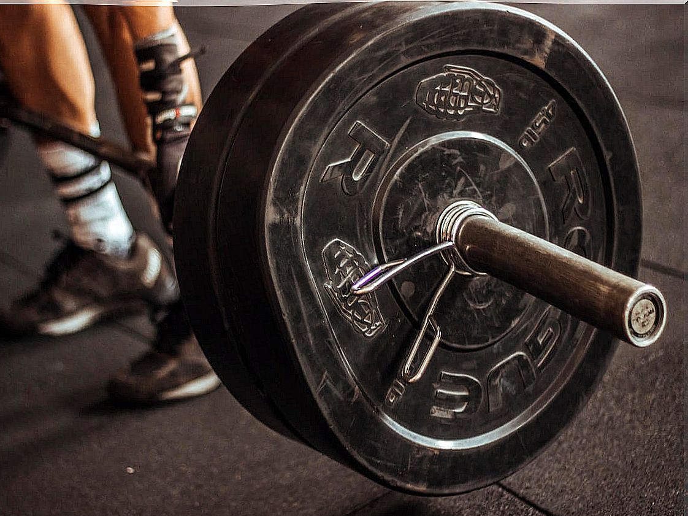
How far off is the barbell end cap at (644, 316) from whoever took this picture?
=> 37.7 inches
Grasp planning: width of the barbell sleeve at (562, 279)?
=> 1.7 inches
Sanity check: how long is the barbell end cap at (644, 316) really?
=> 1.9 inches
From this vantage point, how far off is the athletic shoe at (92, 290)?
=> 70.3 inches
